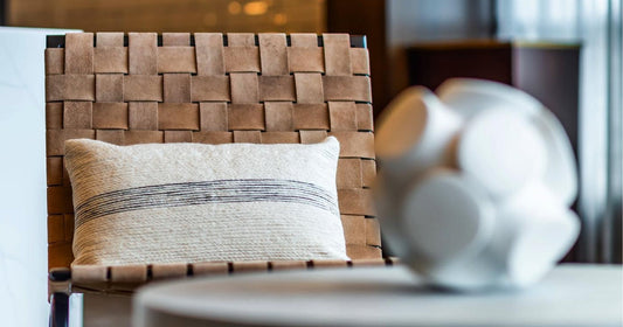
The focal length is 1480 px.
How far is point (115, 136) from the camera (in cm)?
295.1
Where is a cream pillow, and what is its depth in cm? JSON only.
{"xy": [203, 201], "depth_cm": 267.8}
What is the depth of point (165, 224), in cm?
264.9
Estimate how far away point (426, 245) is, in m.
1.766
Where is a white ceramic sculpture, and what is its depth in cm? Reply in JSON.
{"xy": [476, 186], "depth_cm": 175.3}
